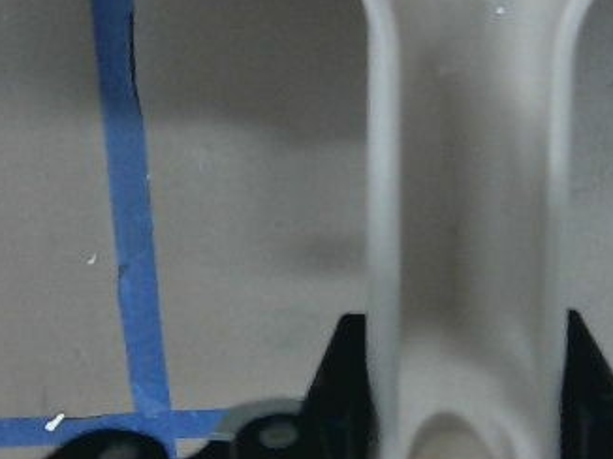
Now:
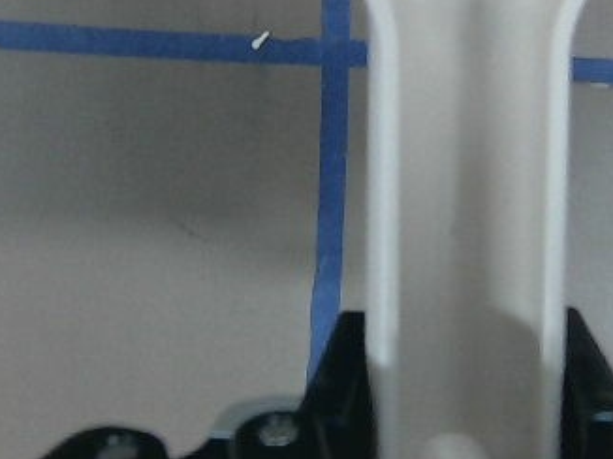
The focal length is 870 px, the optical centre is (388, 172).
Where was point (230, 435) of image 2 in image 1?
on the gripper
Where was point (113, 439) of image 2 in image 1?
on the gripper
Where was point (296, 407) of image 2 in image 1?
on the gripper
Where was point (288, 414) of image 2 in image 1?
on the gripper
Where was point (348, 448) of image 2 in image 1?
on the gripper
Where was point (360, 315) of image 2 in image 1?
on the gripper
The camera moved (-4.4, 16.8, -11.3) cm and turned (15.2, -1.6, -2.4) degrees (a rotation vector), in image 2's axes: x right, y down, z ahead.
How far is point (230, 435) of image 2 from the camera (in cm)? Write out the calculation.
Same point in image 1: it moves with the camera, so can't triangulate
Estimated depth ~ 10.8 cm
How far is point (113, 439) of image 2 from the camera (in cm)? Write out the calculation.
Same point in image 1: it moves with the camera, so can't triangulate
Estimated depth ~ 10.5 cm
